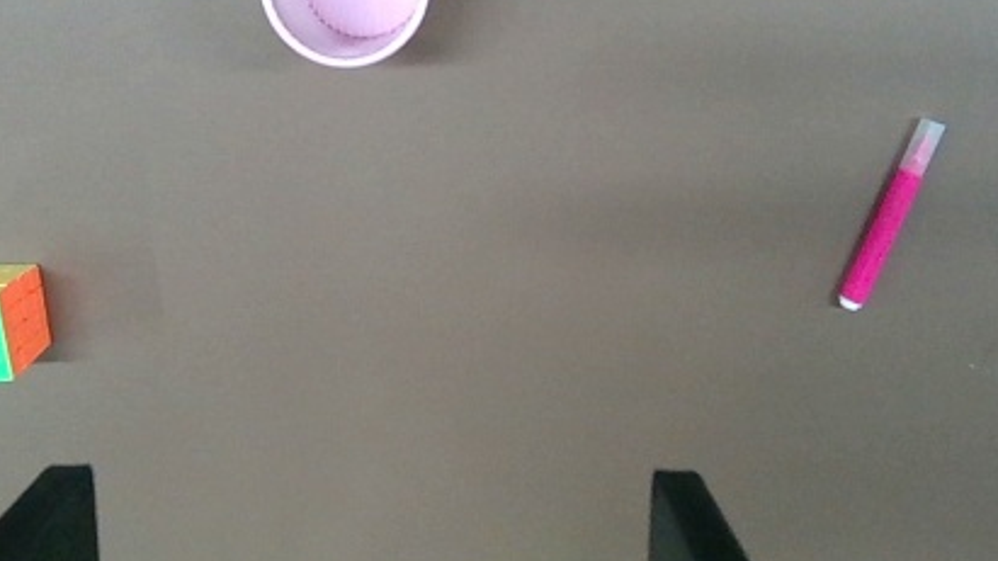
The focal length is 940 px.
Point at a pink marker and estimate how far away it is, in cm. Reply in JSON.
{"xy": [906, 176], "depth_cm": 59.4}
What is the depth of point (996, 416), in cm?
64.0
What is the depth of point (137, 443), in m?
0.669
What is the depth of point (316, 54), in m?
0.502
